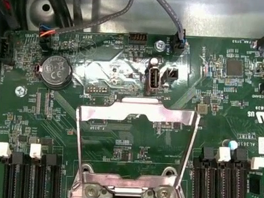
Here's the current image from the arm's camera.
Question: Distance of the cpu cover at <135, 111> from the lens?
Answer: 133 millimeters.

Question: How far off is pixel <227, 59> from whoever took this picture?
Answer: 198 millimeters.

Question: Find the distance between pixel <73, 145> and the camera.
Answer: Close to 175 millimeters.

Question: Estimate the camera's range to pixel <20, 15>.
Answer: Roughly 206 millimeters from the viewpoint.

